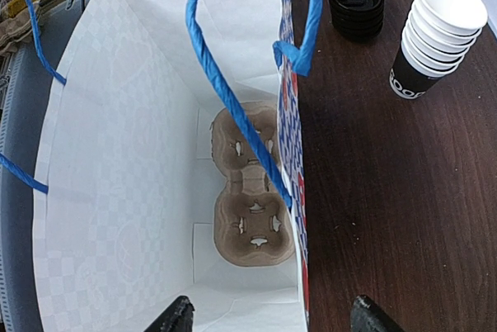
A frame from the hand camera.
- the brown cup carrier at (253, 235) depth along approach from the fingertips: 24.7 cm
- sideways alignment to the brown cup carrier at (253, 235): left 2.3 cm
- claw tip to the bag at (124, 233) distance: 16.8 cm
